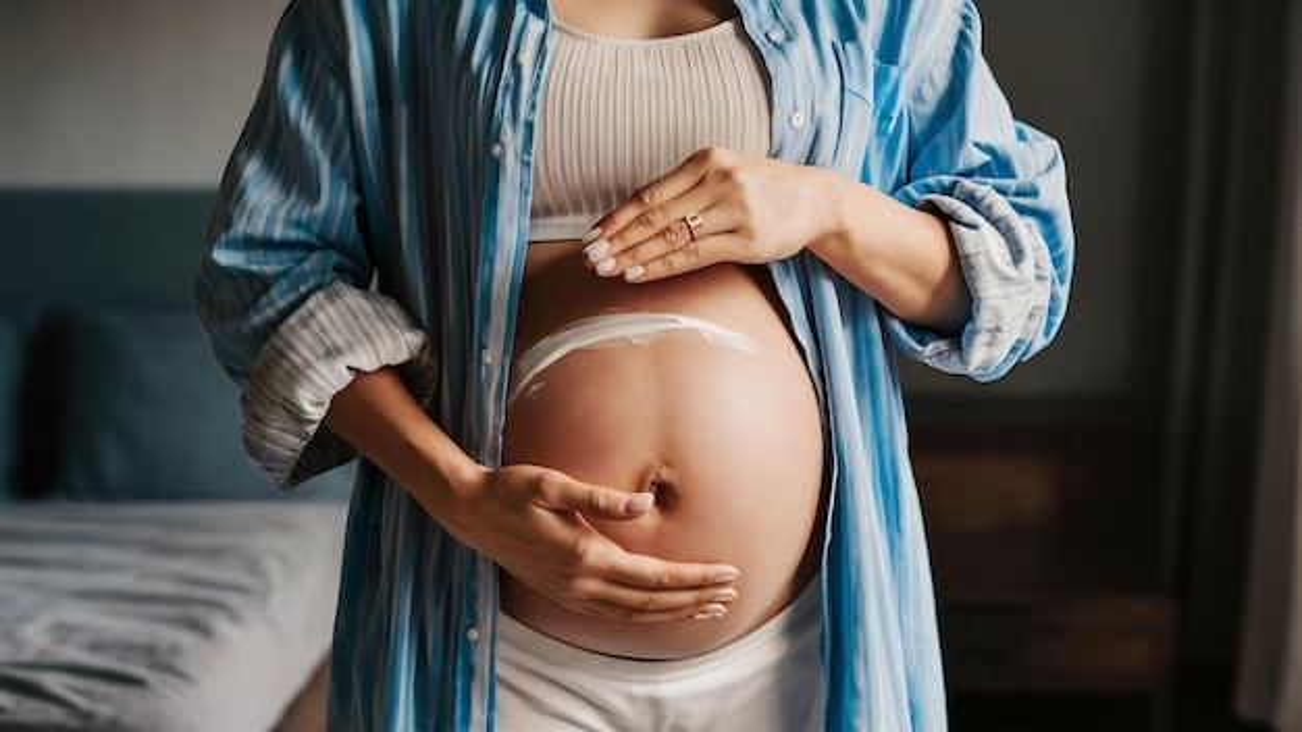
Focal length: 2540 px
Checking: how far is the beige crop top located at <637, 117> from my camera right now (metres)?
About 1.695 m from the camera.

